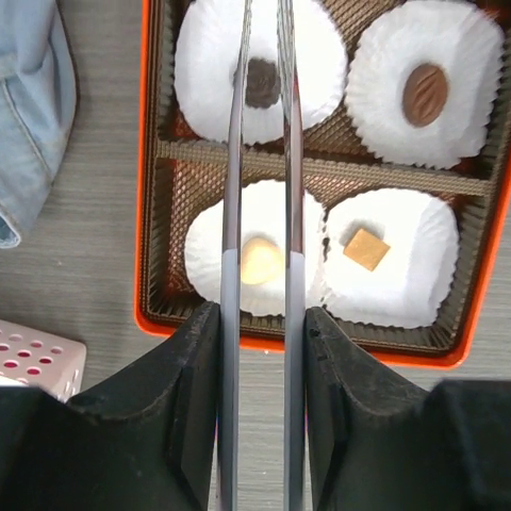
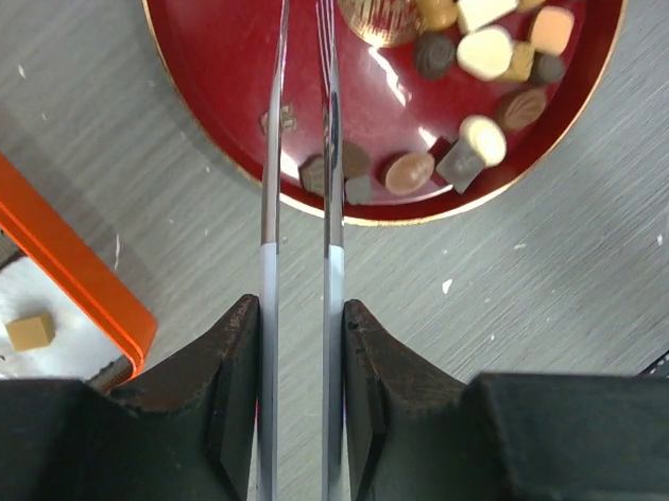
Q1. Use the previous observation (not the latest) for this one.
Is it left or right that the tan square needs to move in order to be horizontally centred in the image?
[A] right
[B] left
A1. [B]

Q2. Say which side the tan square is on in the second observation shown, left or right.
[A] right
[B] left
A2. [B]

